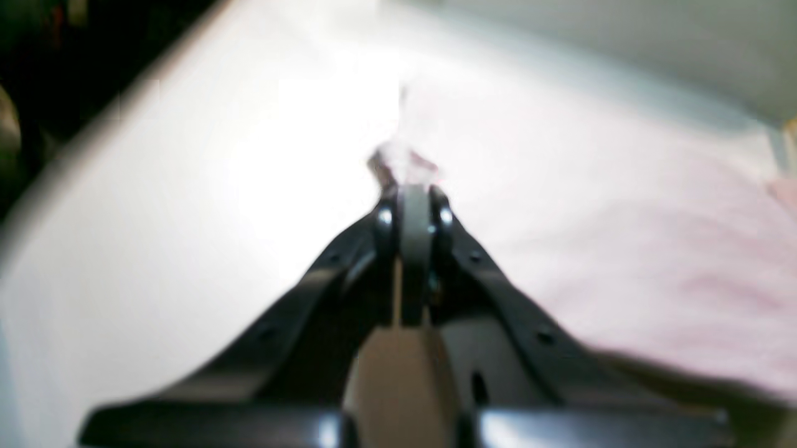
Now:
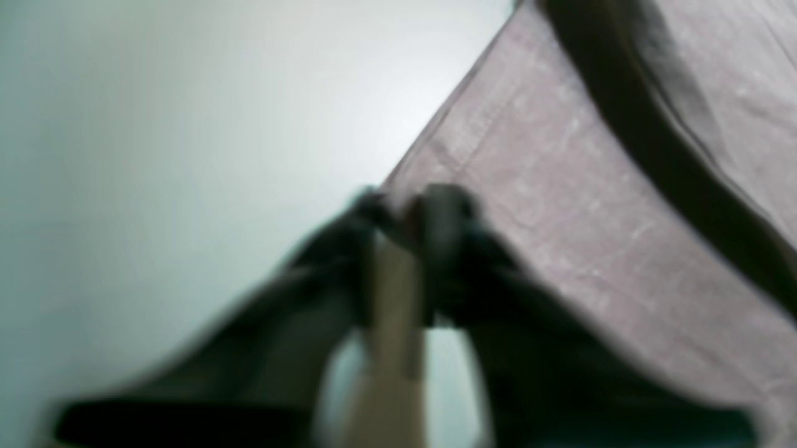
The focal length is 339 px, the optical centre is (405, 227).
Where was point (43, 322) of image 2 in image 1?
out of view
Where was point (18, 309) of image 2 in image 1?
out of view
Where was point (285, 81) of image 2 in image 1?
[146, 364]
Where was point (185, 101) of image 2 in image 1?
[101, 390]
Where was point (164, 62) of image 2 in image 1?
[90, 375]
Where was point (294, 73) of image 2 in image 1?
[150, 358]
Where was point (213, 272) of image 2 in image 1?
out of view
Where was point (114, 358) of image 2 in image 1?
out of view
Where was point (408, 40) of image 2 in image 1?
[204, 320]
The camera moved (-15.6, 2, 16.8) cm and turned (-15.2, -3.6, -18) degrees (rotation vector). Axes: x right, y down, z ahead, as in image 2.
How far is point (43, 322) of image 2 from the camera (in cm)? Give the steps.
Same point in image 1: out of view, so can't triangulate
Estimated depth ≈ 9.2 cm
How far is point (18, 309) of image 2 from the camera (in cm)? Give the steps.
Same point in image 1: out of view, so can't triangulate
Estimated depth ≈ 9.1 cm
